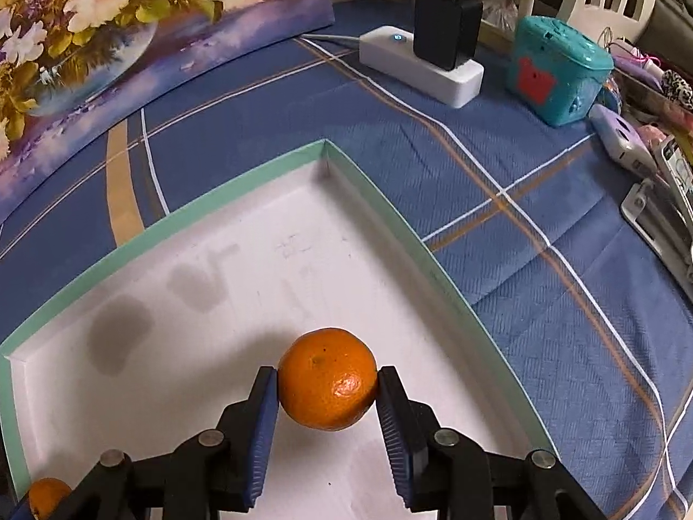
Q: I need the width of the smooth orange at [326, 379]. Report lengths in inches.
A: 1.3 in
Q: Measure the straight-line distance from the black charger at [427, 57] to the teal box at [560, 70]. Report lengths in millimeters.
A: 114 mm
